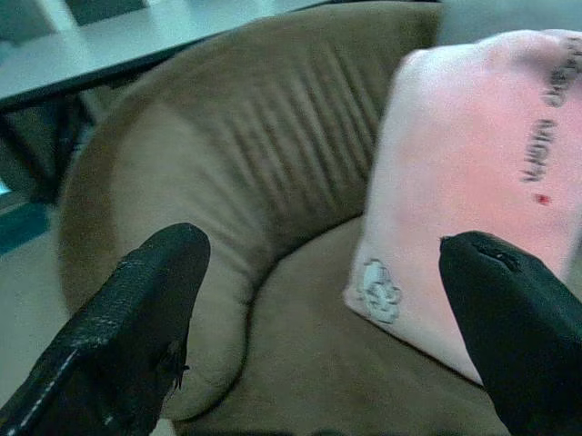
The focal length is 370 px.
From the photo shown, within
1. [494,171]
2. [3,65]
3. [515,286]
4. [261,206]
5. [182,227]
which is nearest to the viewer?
[515,286]

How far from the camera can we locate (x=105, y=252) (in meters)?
0.425

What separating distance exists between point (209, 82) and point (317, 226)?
321 mm

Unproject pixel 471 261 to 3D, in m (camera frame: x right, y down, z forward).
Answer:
(0.040, 0.010, 0.085)

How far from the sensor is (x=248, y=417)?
492mm

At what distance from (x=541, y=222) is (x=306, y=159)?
1.266 ft

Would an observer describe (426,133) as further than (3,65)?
No

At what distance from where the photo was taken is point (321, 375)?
1.654 feet

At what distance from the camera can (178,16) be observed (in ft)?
3.026

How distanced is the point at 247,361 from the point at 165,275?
52.7cm

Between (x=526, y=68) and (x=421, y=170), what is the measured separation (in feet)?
0.449

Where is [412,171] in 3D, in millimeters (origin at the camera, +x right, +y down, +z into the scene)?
(135, -54, 434)

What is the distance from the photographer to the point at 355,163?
2.262 feet

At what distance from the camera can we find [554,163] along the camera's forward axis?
342 mm

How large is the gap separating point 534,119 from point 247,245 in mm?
432

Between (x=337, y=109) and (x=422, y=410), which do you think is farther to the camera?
(x=337, y=109)

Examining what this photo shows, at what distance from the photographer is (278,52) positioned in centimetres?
63.0

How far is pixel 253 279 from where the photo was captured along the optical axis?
63.9 centimetres

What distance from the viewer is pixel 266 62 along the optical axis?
623 mm

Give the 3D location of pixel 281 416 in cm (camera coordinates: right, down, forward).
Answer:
(-2.0, 25.9, 48.0)

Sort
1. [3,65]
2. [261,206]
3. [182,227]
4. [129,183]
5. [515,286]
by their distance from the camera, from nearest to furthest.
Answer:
[515,286]
[182,227]
[129,183]
[261,206]
[3,65]

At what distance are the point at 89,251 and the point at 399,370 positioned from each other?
16.21 inches

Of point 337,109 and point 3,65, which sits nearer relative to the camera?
point 337,109
